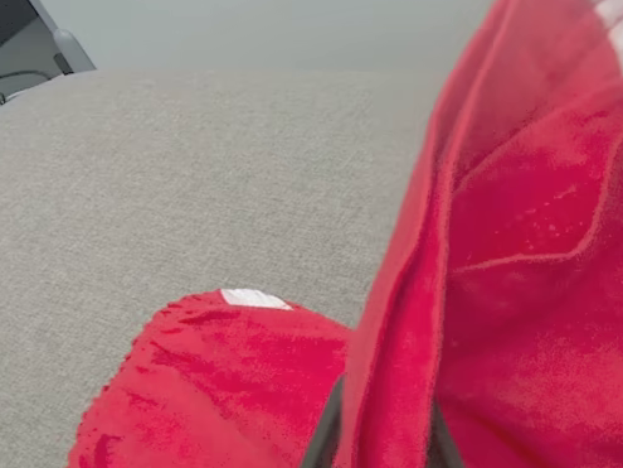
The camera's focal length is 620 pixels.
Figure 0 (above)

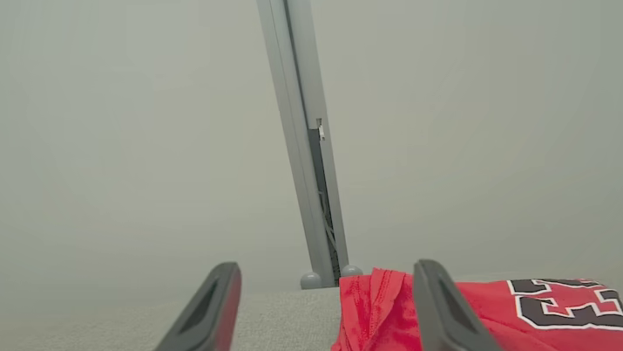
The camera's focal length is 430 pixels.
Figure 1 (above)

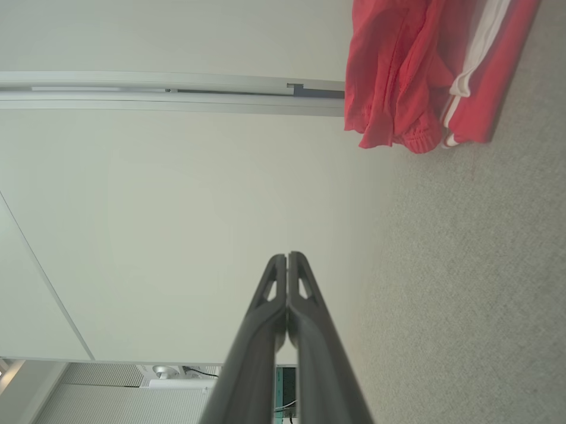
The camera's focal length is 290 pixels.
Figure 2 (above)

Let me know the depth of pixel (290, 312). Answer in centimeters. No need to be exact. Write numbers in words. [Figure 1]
forty-one centimetres

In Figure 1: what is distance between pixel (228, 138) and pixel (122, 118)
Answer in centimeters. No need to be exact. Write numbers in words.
eighteen centimetres

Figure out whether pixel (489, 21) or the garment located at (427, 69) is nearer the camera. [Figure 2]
pixel (489, 21)

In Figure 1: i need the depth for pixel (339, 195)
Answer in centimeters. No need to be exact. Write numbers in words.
seventy-two centimetres

